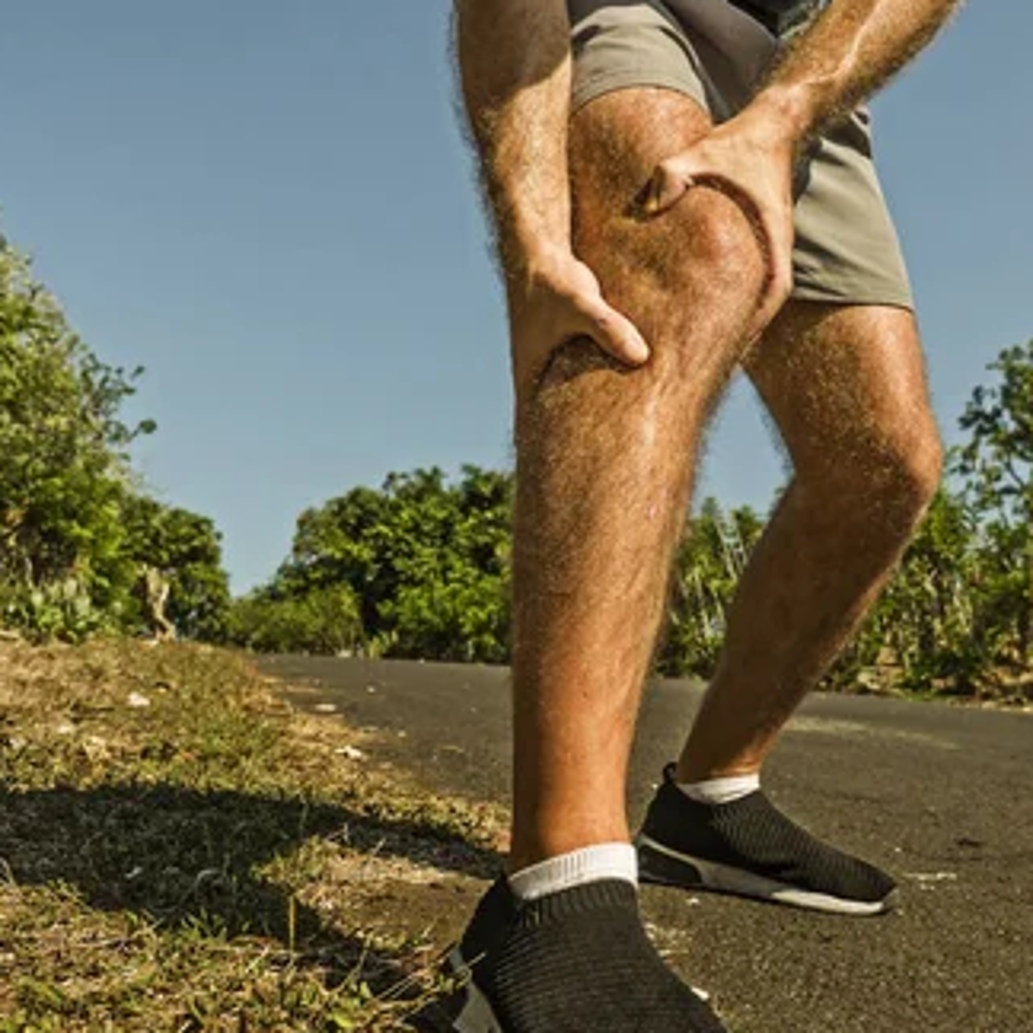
[request] Give me the range from the camera to the white sock at [575, 868]. Use a full sentence.
[reply] From where the picture was taken, the white sock at [575, 868] is about 692 mm away.
[request] The black sneaker at [597, 1025] is how far from the camera? Use a full sentence.
[reply] The scene depth at the black sneaker at [597, 1025] is 640 mm.
[request] Between the spot at pixel [600, 942] and the gray shorts, which is further from where the shot was taken? Use a full sentence.
[reply] Of the gray shorts and the spot at pixel [600, 942], the more distant from the viewpoint is the gray shorts.
[request] nearer the camera? the spot at pixel [747, 833] or the spot at pixel [632, 135]
Use a full sentence.
[reply] In the depth comparison of the spot at pixel [747, 833] and the spot at pixel [632, 135], the closer one is the spot at pixel [632, 135].
[request] Estimate the camera's range to the spot at pixel [833, 498]. Use a full sentence.
[reply] The distance between the lens and the spot at pixel [833, 498] is 1055 mm.
